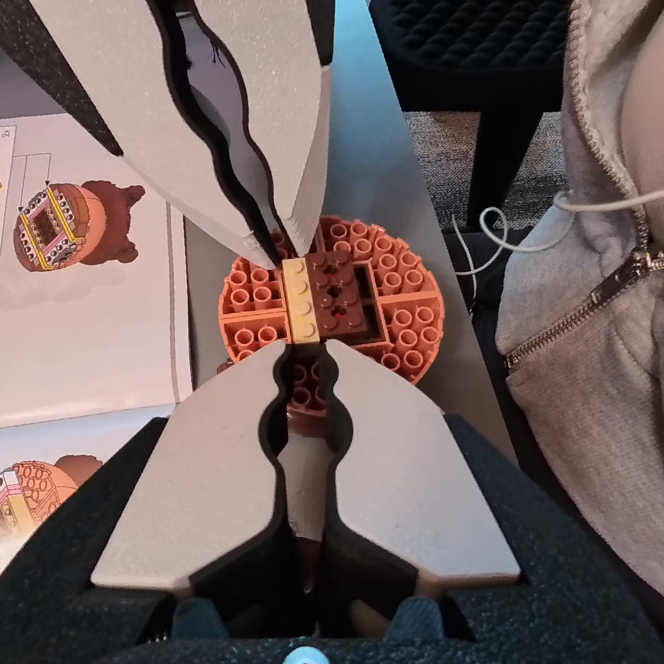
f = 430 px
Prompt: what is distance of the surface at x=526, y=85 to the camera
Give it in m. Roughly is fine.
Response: 0.35 m

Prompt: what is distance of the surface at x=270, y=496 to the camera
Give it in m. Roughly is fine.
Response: 0.07 m

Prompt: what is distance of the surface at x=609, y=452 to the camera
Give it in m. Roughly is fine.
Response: 0.19 m

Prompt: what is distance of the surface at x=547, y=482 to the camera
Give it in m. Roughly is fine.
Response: 0.23 m

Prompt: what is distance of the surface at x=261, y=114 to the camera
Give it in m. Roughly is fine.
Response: 0.12 m

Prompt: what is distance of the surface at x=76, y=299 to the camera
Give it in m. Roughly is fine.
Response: 0.21 m

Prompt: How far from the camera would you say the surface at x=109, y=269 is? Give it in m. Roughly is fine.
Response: 0.22 m

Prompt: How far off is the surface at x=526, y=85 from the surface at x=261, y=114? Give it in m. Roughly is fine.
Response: 0.30 m

